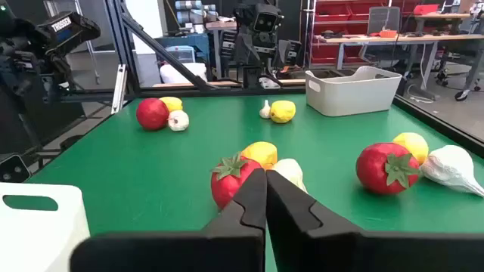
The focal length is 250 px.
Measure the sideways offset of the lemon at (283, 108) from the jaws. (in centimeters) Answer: My estimate is 7.5 cm right.
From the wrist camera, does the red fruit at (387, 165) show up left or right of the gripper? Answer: I'd say right.
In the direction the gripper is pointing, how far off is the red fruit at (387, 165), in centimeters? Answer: About 16.4 cm, forward only.
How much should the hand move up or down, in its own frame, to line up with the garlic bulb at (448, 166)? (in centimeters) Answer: Move the gripper 8.7 cm down.
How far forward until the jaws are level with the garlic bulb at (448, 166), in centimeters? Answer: It's 18.0 cm.
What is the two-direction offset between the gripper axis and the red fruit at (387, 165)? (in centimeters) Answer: It's 16.1 cm right and 7.6 cm down in the gripper's frame.
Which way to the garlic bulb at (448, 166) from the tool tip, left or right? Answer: The answer is right.
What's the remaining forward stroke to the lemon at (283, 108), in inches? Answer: 16.4 in forward.
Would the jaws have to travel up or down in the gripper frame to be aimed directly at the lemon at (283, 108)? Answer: In the gripper's own frame, the vertical direction toward the lemon at (283, 108) is down.
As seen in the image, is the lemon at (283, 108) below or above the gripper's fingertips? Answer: In the image, the lemon at (283, 108) is above the gripper's fingertips.
